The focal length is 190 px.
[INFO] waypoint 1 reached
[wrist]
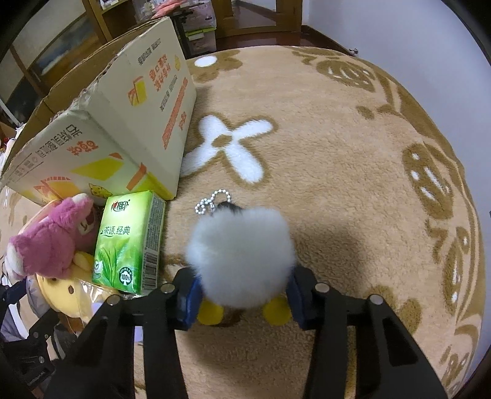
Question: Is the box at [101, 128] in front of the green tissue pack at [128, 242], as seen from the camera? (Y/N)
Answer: Y

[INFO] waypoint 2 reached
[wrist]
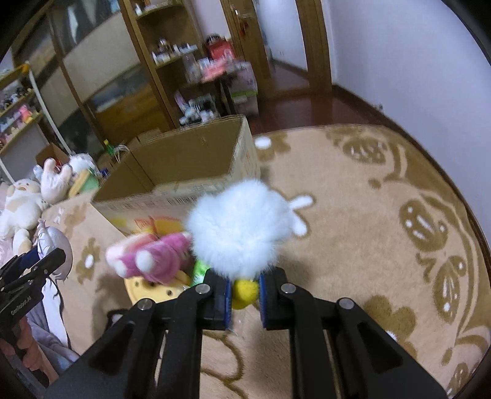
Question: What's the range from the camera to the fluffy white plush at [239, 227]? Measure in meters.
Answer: It's roughly 0.094 m from the lens.

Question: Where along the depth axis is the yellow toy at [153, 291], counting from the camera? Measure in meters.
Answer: 0.184 m from the camera.

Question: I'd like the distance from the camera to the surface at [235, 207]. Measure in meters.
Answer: 0.098 m, roughly.

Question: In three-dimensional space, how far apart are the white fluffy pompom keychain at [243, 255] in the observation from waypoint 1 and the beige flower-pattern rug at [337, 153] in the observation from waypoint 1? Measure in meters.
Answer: That's roughly 0.116 m.

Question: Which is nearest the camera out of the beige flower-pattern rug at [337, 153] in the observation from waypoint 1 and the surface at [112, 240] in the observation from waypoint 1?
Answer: The nearer one is the surface at [112, 240] in the observation from waypoint 1.

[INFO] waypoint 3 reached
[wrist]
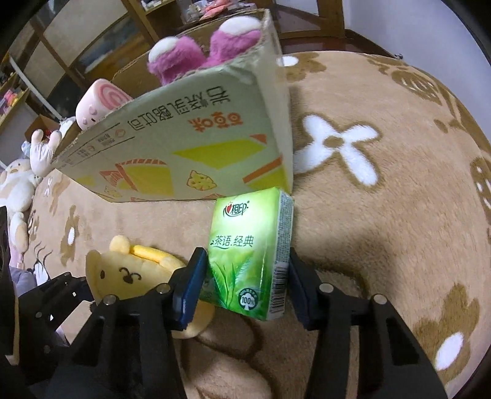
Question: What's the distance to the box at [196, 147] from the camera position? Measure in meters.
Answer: It's 0.097 m away.

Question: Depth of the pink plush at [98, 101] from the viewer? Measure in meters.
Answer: It's about 0.135 m away.

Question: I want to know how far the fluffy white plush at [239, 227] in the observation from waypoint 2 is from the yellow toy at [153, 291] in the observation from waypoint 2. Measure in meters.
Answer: ~0.164 m

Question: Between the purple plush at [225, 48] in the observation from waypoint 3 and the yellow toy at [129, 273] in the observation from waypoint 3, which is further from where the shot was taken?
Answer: The yellow toy sits farther back.

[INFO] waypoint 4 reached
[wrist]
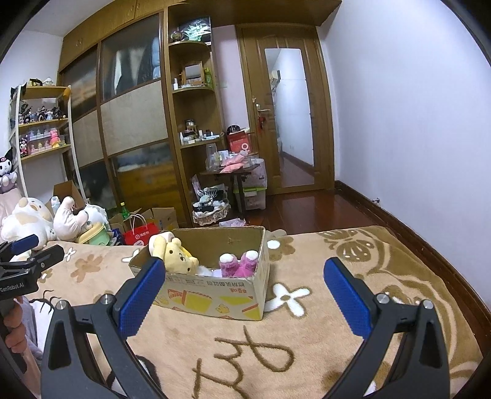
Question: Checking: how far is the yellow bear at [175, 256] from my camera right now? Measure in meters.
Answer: That's 0.307 m.

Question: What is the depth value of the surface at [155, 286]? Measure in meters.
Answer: I'd estimate 0.088 m.

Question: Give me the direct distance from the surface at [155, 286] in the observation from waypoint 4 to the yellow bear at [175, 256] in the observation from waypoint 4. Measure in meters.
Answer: Close to 0.236 m.

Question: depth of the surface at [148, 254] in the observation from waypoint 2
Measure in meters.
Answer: The surface at [148, 254] in the observation from waypoint 2 sits about 0.150 m away.

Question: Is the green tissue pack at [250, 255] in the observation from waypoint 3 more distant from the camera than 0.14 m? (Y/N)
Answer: N

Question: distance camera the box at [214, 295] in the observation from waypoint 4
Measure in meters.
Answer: Around 0.266 m.

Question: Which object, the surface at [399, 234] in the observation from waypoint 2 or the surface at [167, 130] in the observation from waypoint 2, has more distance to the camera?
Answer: The surface at [167, 130] in the observation from waypoint 2, it's more distant.

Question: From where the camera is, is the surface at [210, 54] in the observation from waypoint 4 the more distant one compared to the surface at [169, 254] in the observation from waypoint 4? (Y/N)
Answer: Y

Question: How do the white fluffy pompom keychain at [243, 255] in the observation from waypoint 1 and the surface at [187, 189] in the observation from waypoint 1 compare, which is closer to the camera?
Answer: Closer: the white fluffy pompom keychain at [243, 255] in the observation from waypoint 1

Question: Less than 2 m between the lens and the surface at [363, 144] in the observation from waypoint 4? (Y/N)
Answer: Y

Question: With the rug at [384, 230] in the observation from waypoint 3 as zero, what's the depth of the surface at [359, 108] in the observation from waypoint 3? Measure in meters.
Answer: About 0.044 m further away.

